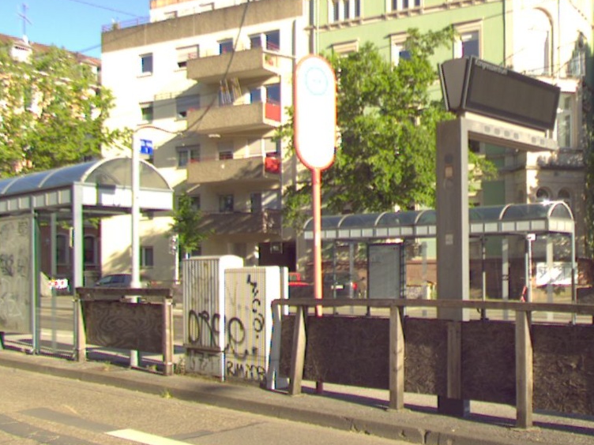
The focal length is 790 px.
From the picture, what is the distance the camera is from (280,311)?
29.2 ft

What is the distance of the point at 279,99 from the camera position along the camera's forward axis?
4229cm

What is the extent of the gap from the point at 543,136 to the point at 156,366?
6.41 meters

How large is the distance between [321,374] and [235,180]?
3415cm

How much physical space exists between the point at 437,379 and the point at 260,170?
34501 mm

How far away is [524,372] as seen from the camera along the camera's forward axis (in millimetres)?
6164

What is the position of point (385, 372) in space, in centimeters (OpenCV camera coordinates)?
(86, 139, 743)

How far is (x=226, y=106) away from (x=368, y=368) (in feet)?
129

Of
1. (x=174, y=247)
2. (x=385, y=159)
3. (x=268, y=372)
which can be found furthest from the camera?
(x=174, y=247)

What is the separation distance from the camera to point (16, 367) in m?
12.2

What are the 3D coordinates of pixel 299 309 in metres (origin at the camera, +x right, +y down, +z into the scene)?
(0.05, 0.90, 8.41)

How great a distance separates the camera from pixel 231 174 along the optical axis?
42056 millimetres

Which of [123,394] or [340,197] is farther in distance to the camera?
[340,197]

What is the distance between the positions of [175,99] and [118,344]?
3691 centimetres

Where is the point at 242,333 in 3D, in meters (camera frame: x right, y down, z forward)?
(-0.60, 1.22, 9.03)

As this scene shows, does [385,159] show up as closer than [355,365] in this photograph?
No

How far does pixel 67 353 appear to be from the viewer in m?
13.2

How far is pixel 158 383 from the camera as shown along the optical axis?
958cm

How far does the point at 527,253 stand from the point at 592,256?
68.5ft

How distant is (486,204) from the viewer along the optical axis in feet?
116

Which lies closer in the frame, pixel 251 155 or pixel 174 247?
pixel 174 247

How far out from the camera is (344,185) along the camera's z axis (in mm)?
32348

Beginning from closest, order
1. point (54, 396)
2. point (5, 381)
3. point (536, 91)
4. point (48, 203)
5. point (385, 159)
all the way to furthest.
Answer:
point (536, 91), point (54, 396), point (5, 381), point (48, 203), point (385, 159)
